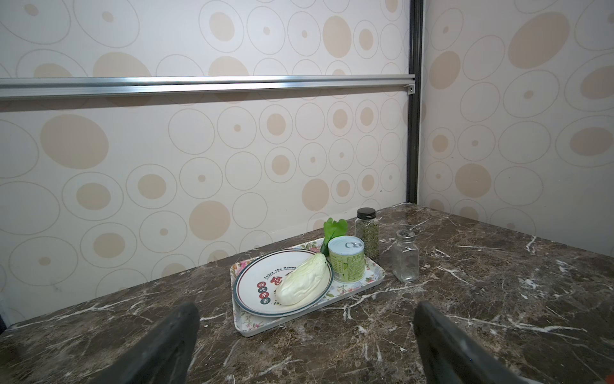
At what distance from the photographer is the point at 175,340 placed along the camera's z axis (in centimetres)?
7.8

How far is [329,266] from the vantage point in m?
0.437

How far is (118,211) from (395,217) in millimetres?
777

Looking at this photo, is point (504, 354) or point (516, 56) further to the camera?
point (516, 56)

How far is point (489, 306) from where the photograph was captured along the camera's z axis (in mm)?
348

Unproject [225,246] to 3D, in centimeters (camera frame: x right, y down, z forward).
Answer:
(-22.8, 14.7, 62.6)

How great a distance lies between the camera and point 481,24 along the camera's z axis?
1.984 ft

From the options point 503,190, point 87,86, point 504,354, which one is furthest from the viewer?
point 503,190

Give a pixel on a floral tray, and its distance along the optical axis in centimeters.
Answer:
(247, 324), 35.6 centimeters

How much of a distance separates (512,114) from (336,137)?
1.563 ft

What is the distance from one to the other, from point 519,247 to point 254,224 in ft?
2.172

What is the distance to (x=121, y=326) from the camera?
0.393 meters

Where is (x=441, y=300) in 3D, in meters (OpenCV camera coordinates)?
(0.236, 0.174, 0.368)

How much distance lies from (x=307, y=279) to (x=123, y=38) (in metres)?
0.602

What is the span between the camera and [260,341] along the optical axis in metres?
0.332

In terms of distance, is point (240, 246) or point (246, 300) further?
point (240, 246)

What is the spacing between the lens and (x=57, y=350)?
358mm

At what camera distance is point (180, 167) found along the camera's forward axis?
0.548 meters
